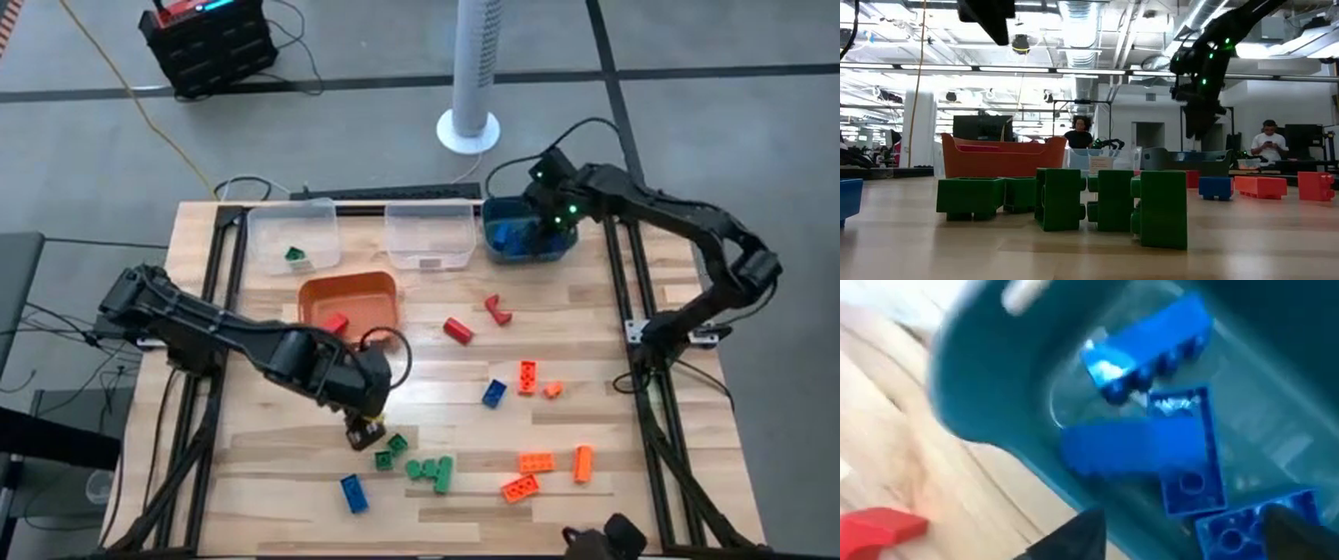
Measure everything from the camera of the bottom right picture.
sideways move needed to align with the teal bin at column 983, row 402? left: 7.6 cm
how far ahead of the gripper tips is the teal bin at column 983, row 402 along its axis around 5.2 cm
